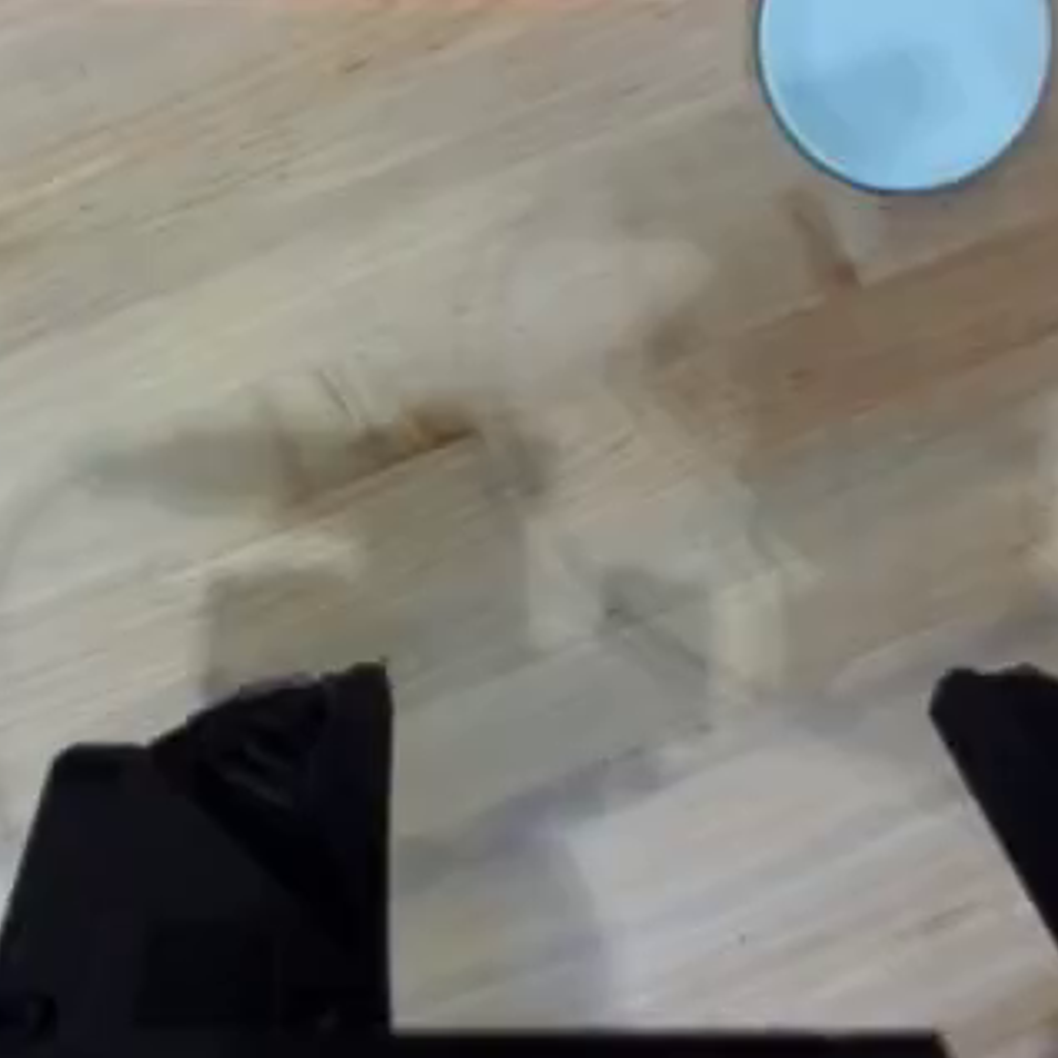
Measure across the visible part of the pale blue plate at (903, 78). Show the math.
Real size ≈ 11.1 cm
Edges: (763, 94), (1043, 94)
Apparent size = 1043 - 763 = 280 px
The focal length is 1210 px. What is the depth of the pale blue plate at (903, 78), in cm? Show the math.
Depth = focal length * real size / apparent size = 1210 * 11.1 / 280 = 48.0 cm
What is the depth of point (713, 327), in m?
0.47
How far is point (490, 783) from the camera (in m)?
0.47
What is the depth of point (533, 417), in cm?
47.0
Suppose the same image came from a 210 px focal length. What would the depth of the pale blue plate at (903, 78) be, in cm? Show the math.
Depth = focal length * real size / apparent size = 210 * 11.1 / 280 = 8.3 cm
